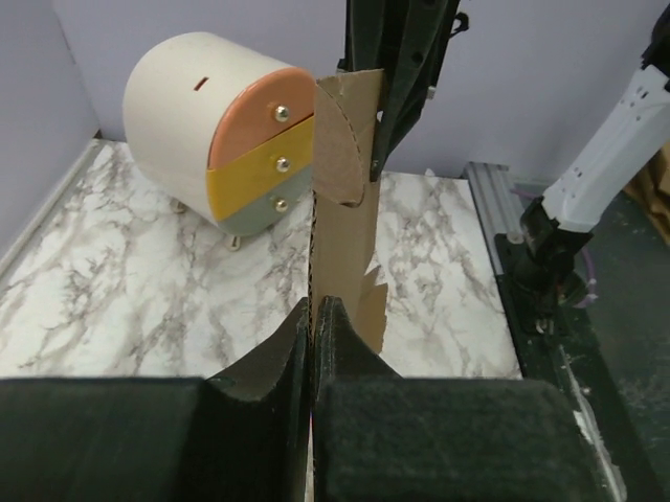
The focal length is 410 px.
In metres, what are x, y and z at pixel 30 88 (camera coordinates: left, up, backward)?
(0.465, 0.254, -0.613)

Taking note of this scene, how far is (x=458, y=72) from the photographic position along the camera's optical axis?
2.316ft

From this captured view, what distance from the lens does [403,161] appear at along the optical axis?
851 millimetres

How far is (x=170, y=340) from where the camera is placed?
52.3 centimetres

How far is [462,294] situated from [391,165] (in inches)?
13.66

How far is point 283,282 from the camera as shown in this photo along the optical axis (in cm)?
60.3

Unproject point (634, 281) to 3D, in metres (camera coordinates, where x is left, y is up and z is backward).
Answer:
(-0.498, -0.043, -0.683)

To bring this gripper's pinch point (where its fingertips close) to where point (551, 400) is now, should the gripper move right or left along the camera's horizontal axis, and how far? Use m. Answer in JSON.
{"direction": "right", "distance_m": 0.024}

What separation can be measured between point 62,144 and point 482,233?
29.29 inches

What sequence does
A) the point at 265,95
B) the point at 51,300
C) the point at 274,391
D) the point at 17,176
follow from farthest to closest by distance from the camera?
the point at 17,176
the point at 51,300
the point at 265,95
the point at 274,391

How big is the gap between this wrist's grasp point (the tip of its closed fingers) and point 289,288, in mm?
454

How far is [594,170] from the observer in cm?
47.9

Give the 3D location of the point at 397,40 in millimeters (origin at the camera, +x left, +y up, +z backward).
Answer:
(-37, 138, -259)

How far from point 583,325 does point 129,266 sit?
0.677 metres

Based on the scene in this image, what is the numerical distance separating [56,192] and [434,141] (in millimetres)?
684

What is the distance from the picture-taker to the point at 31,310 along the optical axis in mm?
528

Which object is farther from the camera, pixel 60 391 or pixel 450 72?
pixel 450 72

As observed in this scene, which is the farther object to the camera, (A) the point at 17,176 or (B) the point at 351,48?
(A) the point at 17,176

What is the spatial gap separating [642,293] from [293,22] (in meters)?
0.719

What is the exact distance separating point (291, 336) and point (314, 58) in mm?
694

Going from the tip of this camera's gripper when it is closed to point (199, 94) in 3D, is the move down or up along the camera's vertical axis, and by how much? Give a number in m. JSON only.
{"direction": "up", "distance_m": 0.207}

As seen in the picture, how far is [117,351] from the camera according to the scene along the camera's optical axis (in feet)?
1.654

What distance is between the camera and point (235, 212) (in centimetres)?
55.2

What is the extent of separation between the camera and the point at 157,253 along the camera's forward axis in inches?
24.09

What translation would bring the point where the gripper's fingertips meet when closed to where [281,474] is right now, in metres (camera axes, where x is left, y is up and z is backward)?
(0.002, -0.015, 0.086)

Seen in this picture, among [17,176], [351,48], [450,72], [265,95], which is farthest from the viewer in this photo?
[450,72]

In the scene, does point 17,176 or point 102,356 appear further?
point 17,176
